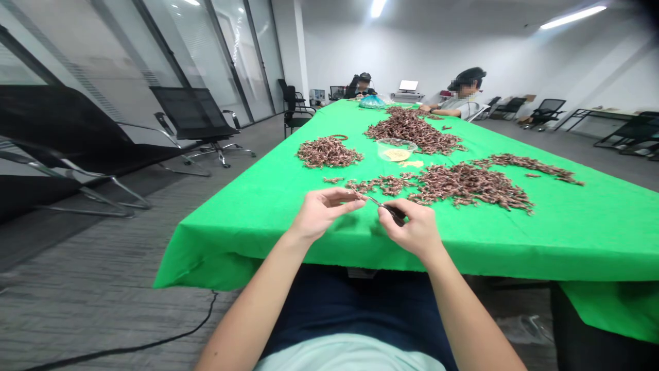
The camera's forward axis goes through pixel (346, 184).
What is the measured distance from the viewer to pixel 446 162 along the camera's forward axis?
1.927 feet

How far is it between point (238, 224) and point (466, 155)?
2.655ft

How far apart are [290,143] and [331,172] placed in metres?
0.292

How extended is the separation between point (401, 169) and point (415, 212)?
30.2 centimetres

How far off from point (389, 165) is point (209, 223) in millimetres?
490

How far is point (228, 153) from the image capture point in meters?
1.975

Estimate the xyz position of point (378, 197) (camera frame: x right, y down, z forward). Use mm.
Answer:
(75, 41, 387)

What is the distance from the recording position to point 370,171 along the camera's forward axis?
19.30 inches

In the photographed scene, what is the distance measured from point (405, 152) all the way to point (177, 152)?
8.125ft

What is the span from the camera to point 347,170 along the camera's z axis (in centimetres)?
48.5

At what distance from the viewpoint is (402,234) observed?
0.240 metres

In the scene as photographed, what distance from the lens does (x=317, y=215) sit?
0.795ft

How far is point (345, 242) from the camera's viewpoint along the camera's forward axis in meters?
0.301

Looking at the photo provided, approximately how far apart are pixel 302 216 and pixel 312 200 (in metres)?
0.036

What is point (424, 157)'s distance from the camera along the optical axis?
61.6 cm

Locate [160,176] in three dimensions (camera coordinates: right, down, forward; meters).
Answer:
(-1.709, -0.097, 1.484)

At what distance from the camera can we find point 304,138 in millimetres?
686

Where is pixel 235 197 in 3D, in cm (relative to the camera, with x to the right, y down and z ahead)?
(-23.5, 3.7, 34.2)
